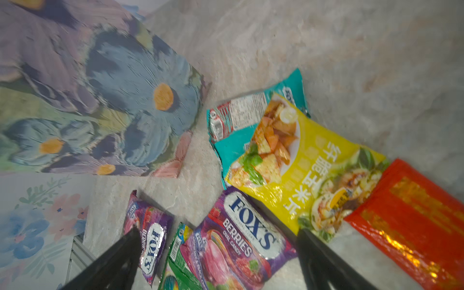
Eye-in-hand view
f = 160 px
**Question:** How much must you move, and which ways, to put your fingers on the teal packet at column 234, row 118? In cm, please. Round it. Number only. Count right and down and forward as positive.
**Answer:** (+3, -1, +19)

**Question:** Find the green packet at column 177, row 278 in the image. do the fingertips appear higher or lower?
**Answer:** higher

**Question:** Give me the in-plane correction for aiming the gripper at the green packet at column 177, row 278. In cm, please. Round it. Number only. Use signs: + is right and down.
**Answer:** (-7, +23)

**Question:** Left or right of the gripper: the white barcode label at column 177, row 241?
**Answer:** left

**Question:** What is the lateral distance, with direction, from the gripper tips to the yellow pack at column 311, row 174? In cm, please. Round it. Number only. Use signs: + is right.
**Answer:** +11

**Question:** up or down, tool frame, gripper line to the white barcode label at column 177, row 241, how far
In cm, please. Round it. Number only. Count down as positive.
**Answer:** +20

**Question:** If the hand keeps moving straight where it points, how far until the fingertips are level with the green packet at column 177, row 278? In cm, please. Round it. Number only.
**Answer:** 9

